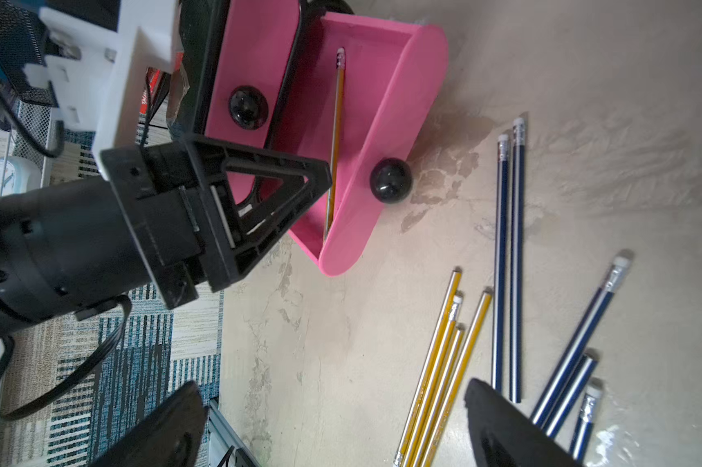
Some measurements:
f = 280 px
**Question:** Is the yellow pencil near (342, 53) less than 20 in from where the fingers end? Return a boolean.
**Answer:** true

